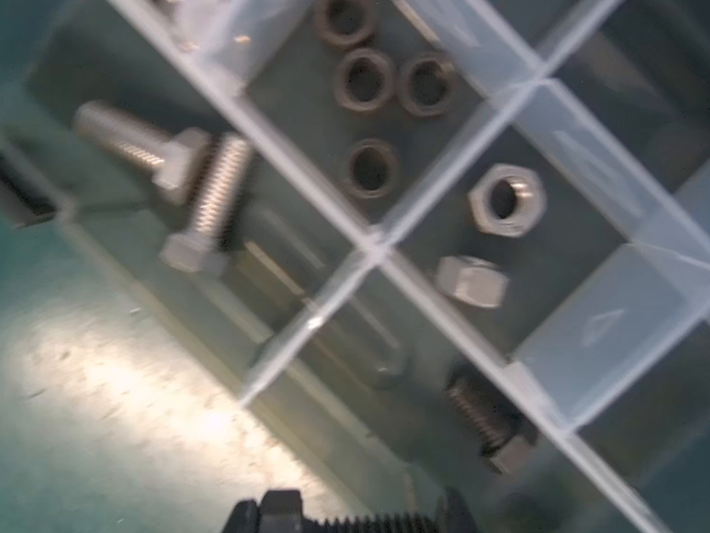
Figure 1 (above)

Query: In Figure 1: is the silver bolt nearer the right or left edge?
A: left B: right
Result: A
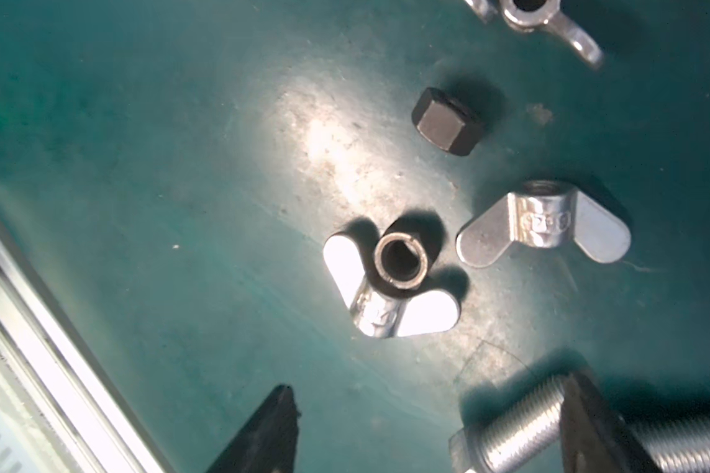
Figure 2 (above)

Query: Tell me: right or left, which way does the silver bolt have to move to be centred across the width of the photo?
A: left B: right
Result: A
